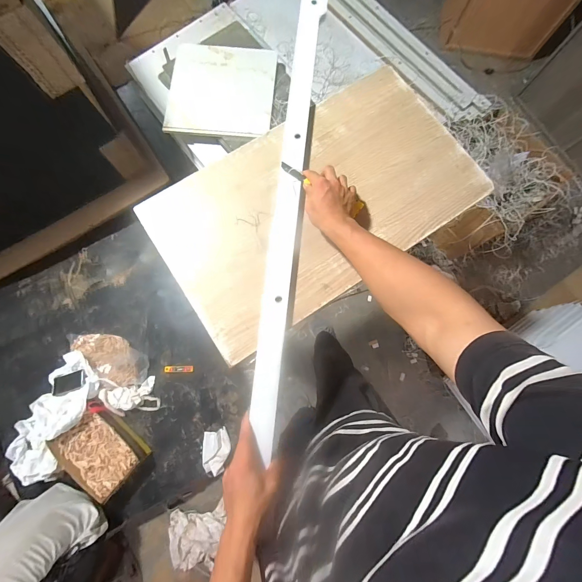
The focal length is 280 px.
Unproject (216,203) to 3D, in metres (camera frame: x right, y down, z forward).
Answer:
(-0.153, -0.180, 0.575)

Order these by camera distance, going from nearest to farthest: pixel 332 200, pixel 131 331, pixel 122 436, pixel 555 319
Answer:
pixel 332 200 → pixel 555 319 → pixel 122 436 → pixel 131 331

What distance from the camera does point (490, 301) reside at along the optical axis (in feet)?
4.762

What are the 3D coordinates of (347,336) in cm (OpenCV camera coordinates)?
(29.2, 23.4, 144.6)

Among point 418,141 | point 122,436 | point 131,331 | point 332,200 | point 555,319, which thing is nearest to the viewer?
point 332,200

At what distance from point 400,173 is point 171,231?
1.603ft

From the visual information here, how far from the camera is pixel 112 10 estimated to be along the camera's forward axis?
1.566 m

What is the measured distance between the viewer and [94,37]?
1601mm

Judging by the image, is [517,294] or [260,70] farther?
[517,294]

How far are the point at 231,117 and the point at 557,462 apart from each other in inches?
54.77

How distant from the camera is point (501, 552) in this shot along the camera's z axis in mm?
167

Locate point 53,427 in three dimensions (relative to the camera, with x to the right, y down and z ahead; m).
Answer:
(-0.942, 0.541, 1.108)

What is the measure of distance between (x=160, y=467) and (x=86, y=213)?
1289mm

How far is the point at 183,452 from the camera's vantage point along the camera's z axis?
1229mm

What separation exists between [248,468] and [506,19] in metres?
2.152

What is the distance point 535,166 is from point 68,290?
2168 mm

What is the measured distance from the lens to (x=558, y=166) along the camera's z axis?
113.1 cm

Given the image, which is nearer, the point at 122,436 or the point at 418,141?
the point at 418,141

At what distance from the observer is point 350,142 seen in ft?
1.967

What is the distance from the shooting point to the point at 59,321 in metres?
1.333

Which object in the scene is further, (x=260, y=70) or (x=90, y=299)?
(x=90, y=299)

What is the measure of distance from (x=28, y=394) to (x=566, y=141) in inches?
117.44

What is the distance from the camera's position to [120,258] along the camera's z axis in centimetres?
137.9
